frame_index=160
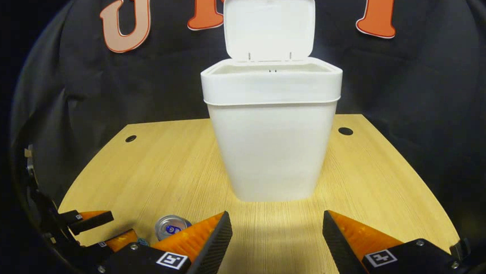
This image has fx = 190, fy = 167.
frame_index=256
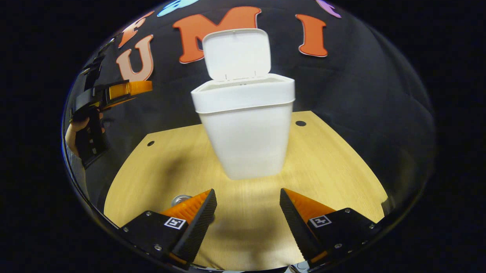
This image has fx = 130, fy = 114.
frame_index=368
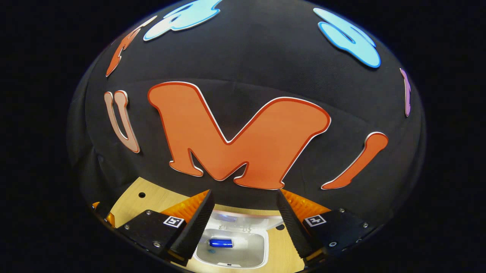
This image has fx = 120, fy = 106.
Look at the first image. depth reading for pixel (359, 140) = 18.8 inches.
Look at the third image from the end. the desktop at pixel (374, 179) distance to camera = 13.1 inches.
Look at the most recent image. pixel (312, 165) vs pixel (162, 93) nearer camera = Pixel (162, 93).
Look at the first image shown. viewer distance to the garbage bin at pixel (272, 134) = 9.5 inches.
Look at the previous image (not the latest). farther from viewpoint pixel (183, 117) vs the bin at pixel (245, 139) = Pixel (183, 117).
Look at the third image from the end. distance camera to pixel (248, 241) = 10.2 inches.
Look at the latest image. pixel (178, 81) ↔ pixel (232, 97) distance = 4.1 inches.
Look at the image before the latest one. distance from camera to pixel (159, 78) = 16.4 inches.
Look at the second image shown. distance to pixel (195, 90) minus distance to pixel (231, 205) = -2.1 inches.
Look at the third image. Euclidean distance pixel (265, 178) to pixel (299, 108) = 8.1 inches.
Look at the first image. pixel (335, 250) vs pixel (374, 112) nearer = Pixel (335, 250).
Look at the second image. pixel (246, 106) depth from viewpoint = 7.8 inches.
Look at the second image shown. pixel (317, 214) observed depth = 2.9 inches.
